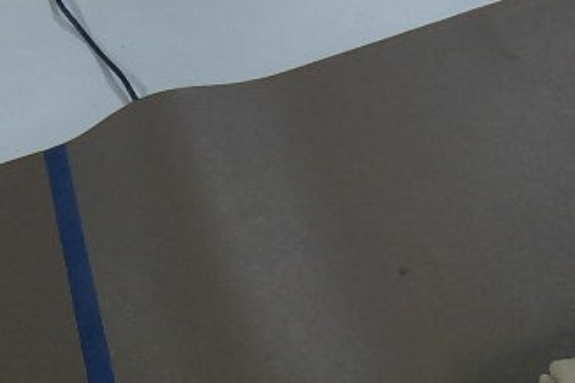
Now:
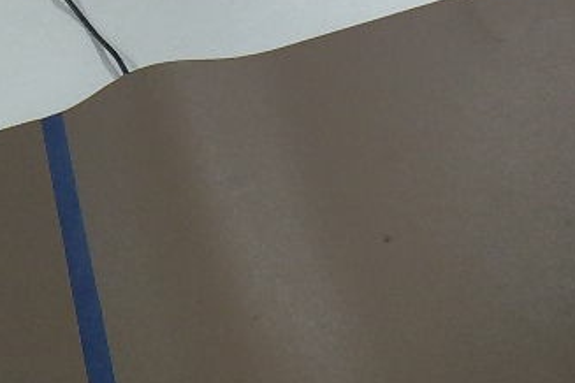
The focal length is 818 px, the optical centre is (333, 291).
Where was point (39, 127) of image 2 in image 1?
[42, 159]
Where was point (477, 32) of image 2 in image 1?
[492, 49]
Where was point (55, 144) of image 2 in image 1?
[58, 177]
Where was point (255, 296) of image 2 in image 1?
[267, 334]
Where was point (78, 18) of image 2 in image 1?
[82, 37]
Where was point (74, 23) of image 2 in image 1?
[79, 42]
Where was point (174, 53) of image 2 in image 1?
[181, 71]
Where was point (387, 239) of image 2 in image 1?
[403, 271]
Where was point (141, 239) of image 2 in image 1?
[148, 276]
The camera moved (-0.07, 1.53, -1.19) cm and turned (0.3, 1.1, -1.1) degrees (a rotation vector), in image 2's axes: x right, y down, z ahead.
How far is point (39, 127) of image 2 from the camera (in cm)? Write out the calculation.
Match in image 1: (42, 159)
Lens distortion: small
With the camera's turn undone = (42, 159) rotated by (-0.3, -1.1, 1.1) degrees = (27, 157)
Parallax in y = 157 - 127 = 30 px
Pixels from centre = 157 - 291 = -134 px
Depth = (focal length * move down - pixels from centre * move ahead) / parallax = (818 * 1.53 - (-134) * (-1.19)) / 30 = (1251.54 - 159.46) / 30 = 1092.08 / 30 = 36.4 cm
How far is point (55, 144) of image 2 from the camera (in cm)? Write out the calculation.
Match in image 1: (58, 177)
Lens distortion: small
With the camera's turn undone = (58, 177) rotated by (-0.3, -1.1, 1.1) degrees = (43, 175)
Parallax in y = 175 - 144 = 31 px
Pixels from centre = 175 - 291 = -116 px
Depth = (focal length * move down - pixels from centre * move ahead) / parallax = (818 * 1.53 - (-116) * (-1.19)) / 31 = (1251.54 - 138.04) / 31 = 1113.5 / 31 = 35.9 cm
